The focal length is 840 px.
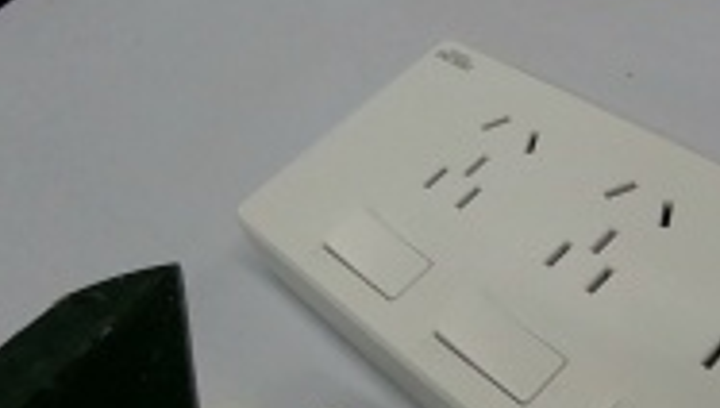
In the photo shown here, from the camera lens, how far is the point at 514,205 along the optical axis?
20.4 cm

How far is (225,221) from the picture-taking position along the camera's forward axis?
0.28 metres

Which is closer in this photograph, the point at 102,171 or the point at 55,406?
the point at 55,406

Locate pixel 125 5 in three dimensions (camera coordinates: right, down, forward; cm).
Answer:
(-10.1, -8.7, 39.5)

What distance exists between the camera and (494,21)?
0.977 feet

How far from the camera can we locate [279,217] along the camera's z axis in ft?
0.76

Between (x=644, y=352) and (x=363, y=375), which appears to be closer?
(x=644, y=352)

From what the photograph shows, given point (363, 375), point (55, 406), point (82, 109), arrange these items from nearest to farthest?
point (55, 406) < point (363, 375) < point (82, 109)

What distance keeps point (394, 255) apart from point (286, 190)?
0.151 ft

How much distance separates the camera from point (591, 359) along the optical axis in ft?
0.55

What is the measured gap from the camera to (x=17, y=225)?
1.029 feet

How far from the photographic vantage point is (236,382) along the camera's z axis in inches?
9.11

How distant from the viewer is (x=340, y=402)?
215mm

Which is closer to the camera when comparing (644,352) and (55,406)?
(55,406)

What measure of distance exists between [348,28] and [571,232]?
0.16 metres

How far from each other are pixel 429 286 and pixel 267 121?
12.7 cm

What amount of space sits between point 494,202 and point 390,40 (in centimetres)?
12.2

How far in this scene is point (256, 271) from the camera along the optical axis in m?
0.26

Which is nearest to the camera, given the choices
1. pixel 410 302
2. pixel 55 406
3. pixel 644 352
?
pixel 55 406

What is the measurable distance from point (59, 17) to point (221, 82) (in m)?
0.12

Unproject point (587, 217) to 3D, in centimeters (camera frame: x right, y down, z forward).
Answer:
(5.4, 0.3, 19.3)

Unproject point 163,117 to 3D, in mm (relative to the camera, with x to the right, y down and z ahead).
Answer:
(-71, -32, 328)

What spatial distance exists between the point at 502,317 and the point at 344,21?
18.0 centimetres
